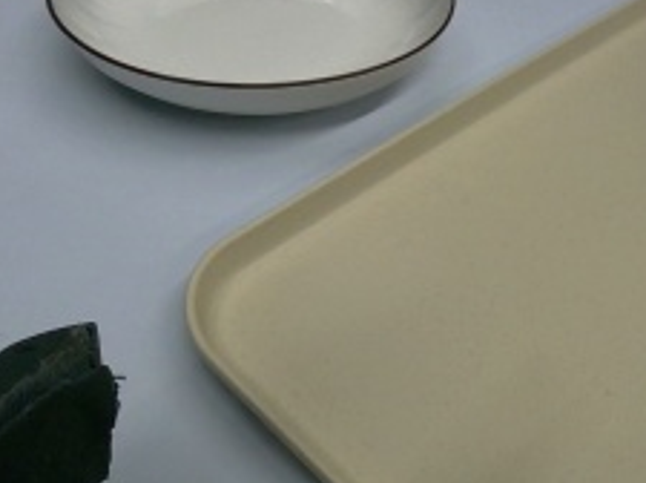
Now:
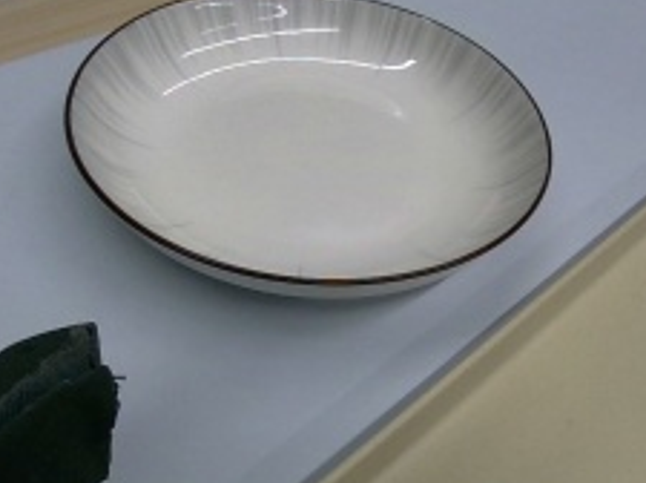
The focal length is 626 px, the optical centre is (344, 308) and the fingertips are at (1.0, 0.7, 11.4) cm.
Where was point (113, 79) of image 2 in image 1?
out of view
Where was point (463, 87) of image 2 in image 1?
out of view
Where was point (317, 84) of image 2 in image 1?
out of view
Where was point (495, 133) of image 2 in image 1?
[416, 3]
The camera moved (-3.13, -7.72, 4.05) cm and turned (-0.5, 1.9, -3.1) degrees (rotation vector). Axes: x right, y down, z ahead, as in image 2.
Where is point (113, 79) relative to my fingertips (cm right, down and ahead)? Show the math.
In image 1: out of view, so can't triangulate
Depth: about 24.7 cm
Right of the camera = (x - centre x) * depth / focal length = (113 - 344) * 24.7 / 626 = -9.1 cm
Down from the camera = (y - centre y) * depth / focal length = (79 - 308) * 24.7 / 626 = -9.0 cm
From the fingertips = (right, down, depth) - fingertips = (-9.1, -9.0, 24.7) - (1.0, 0.7, 11.4) = (-10.1, -9.7, 13.3) cm
Between the fingers? no
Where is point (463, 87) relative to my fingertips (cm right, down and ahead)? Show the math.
In image 1: out of view, so can't triangulate
Depth: about 28.1 cm
Right of the camera = (x - centre x) * depth / focal length = (463 - 344) * 28.1 / 626 = 5.3 cm
Down from the camera = (y - centre y) * depth / focal length = (87 - 308) * 28.1 / 626 = -9.9 cm
From the fingertips = (right, down, depth) - fingertips = (5.3, -9.9, 28.1) - (1.0, 0.7, 11.4) = (4.3, -10.6, 16.7) cm
Between the fingers? no
